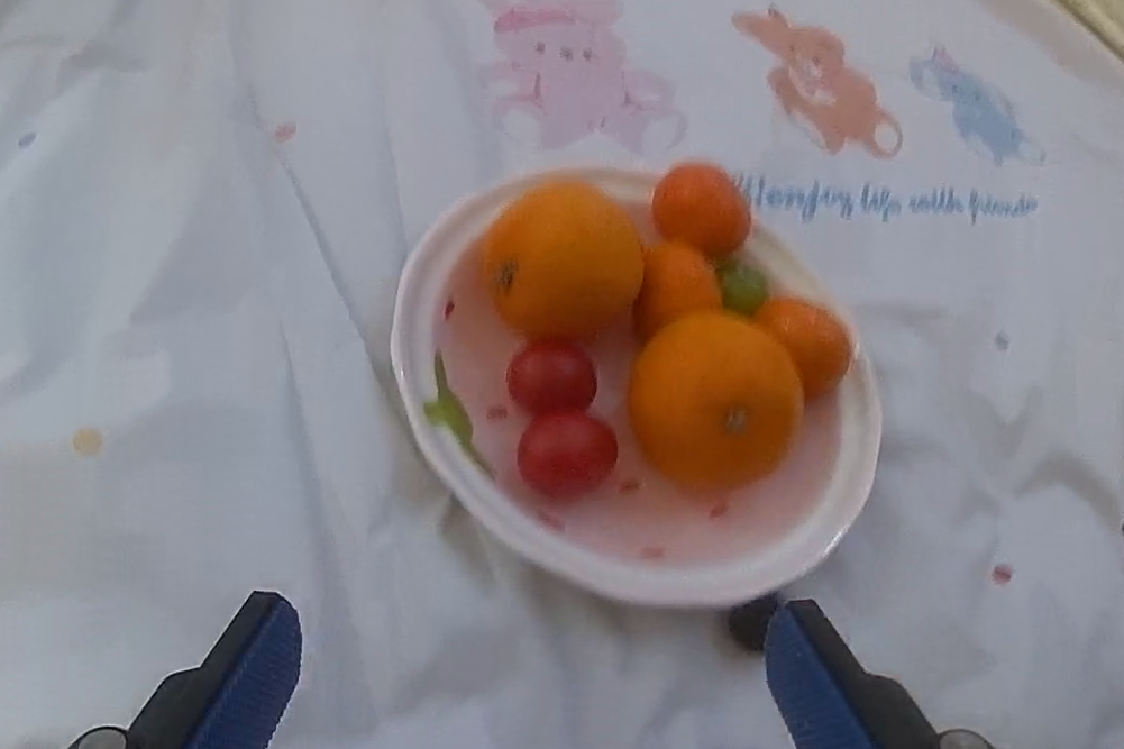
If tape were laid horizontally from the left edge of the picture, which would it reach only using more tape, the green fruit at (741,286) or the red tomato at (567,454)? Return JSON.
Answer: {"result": "the green fruit"}
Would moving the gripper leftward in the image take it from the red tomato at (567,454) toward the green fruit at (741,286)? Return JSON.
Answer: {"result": "no"}
